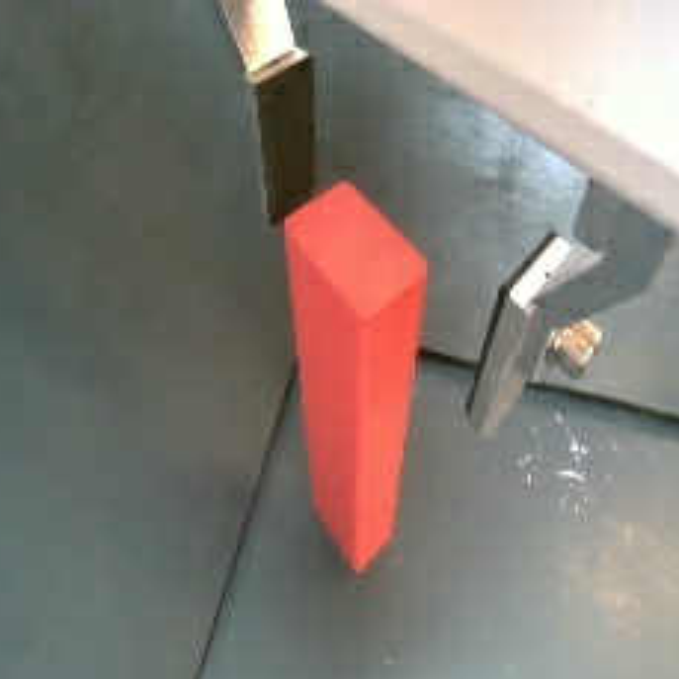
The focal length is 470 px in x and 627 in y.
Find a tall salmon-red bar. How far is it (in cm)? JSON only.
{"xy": [360, 286], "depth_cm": 13.1}
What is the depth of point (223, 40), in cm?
29.9
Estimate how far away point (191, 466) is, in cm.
23.2
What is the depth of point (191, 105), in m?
0.270
